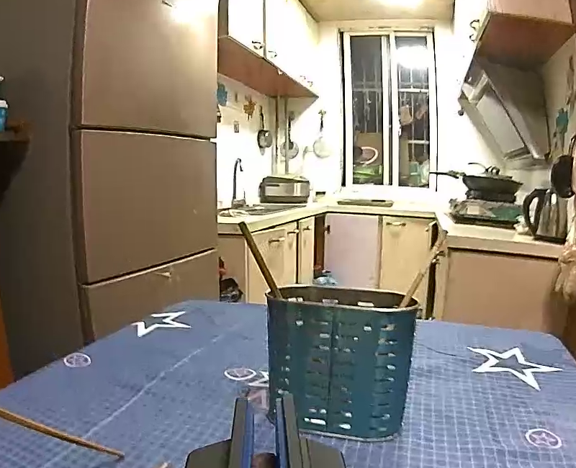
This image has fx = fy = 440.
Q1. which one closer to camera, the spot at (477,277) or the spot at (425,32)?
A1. The spot at (477,277).

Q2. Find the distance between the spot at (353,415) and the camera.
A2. Its depth is about 0.4 m.

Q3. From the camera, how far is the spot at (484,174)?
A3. Around 2.2 m.

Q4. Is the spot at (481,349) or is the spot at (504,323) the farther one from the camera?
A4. My answer is the spot at (504,323).

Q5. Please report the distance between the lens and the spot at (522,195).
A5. Its depth is about 2.2 m.

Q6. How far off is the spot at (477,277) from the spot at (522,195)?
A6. About 0.9 m apart.

